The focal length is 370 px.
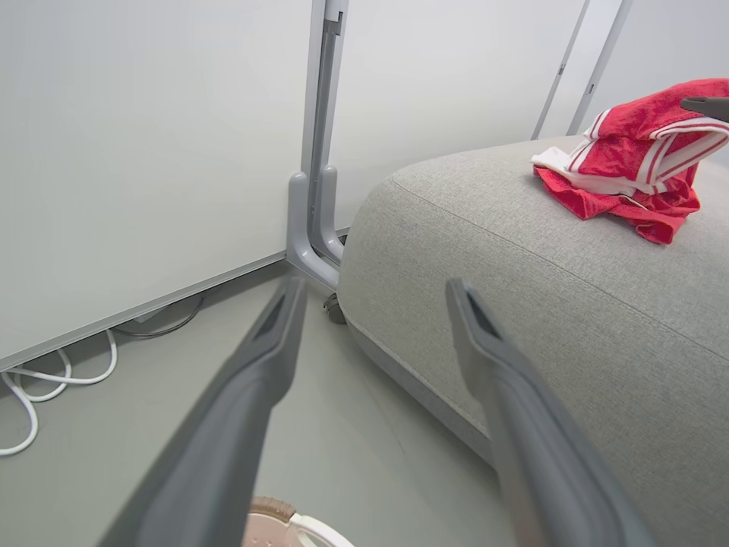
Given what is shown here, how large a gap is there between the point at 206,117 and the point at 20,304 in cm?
32.6

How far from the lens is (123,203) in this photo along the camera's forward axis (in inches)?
19.25

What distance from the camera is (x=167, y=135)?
48.5 centimetres

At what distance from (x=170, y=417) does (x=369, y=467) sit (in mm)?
282

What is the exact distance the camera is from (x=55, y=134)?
0.399 metres

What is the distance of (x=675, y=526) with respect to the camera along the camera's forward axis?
11.61 inches

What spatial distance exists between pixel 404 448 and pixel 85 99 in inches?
22.95

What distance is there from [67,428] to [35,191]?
0.305m

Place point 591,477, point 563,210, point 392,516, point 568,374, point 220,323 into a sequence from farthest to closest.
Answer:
point 220,323 > point 392,516 > point 563,210 > point 568,374 > point 591,477

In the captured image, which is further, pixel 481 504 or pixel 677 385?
pixel 481 504

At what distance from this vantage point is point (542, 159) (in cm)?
43.8

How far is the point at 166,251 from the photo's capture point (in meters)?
0.570

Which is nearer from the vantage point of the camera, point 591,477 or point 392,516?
point 591,477

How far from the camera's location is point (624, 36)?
1100mm

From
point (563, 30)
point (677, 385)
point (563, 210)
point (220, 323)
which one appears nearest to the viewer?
point (677, 385)

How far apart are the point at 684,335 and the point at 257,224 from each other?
0.613 metres

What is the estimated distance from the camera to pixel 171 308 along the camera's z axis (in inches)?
27.30

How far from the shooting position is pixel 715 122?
310mm

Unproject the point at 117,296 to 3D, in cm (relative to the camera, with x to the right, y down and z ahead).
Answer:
(-35.4, 3.3, 54.7)

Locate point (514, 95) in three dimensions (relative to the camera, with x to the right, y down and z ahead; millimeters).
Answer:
(481, -575, 1144)

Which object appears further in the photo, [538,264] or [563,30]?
[563,30]

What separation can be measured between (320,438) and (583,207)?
0.449 m

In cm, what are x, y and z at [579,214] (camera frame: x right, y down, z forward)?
(23.1, -6.3, 38.2)
